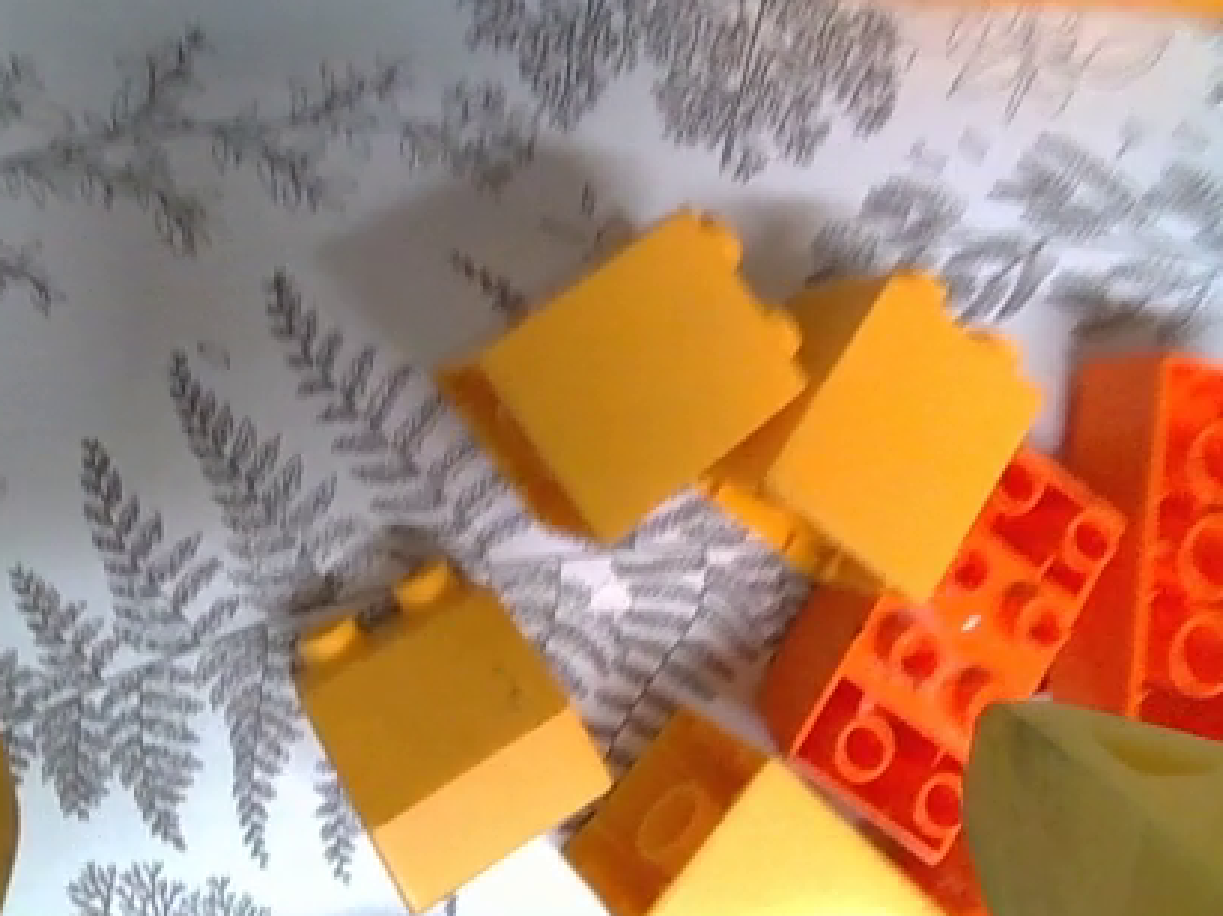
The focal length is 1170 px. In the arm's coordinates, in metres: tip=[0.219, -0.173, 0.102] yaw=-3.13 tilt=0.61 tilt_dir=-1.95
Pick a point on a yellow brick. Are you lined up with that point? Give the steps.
Yellow brick: pixel (445, 723)
Spot straight below the gripper: (348, 628)
Error right in the image: about 0.010 m
Error up in the image: about -0.010 m
Image right, in the arm's axes = (cos(yaw), sin(yaw)) = (cos(-3.13), sin(-3.13)) = (-1.000, -0.012)
Image up, in the arm's axes = (-sin(yaw), cos(yaw)) = (0.012, -1.000)
Move = error right * image right + error up * image up = 0.010 * (-1.000, -0.012) + (-0.010) * (0.012, -1.000) = (-0.010, 0.010) m
New position = tip + move = (0.219, -0.173) + (-0.010, 0.010) = (0.209, -0.163) m
Length of the move = sqrt((-0.010)^2 + 0.010^2) = 0.014 m
Lined up (within 0.02 m)? 0.014 < 0.02, so yes
